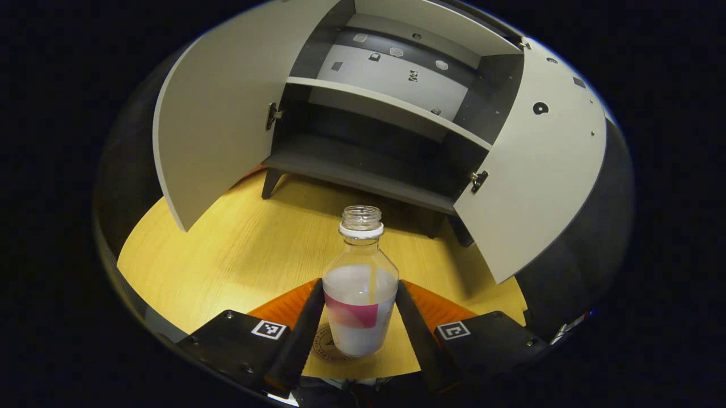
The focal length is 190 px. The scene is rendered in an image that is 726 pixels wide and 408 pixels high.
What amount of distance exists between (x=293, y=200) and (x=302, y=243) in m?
0.138

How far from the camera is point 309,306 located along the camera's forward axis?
0.315ft

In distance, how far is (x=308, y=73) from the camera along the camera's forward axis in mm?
335

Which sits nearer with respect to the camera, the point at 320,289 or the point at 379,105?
the point at 320,289

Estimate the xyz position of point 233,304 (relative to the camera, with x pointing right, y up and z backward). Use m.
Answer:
(-0.191, -0.165, -0.179)

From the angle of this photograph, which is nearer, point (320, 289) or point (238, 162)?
point (320, 289)

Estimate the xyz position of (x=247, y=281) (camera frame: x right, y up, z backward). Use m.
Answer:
(-0.181, -0.135, -0.219)

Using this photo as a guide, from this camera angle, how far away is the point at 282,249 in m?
0.292

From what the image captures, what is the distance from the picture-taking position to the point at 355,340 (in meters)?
0.117

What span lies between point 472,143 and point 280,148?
461 mm

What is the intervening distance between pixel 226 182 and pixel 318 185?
294mm

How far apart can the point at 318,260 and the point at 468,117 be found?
22.80 inches

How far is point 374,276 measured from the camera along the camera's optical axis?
0.365ft

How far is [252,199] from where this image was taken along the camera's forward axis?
14.37 inches

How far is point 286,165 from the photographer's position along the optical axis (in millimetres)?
318

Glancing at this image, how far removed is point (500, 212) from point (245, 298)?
433 mm

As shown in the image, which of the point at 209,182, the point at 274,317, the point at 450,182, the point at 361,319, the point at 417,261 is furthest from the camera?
the point at 450,182

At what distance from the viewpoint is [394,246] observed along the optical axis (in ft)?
1.238

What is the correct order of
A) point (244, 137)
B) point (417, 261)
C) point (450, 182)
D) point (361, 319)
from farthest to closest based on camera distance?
point (450, 182) → point (417, 261) → point (244, 137) → point (361, 319)

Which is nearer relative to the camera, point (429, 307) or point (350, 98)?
point (429, 307)

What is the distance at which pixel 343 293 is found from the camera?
107mm

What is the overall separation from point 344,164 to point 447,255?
34.9 cm

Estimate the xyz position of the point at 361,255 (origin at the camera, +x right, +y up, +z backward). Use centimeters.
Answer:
(-0.1, -3.7, -11.7)
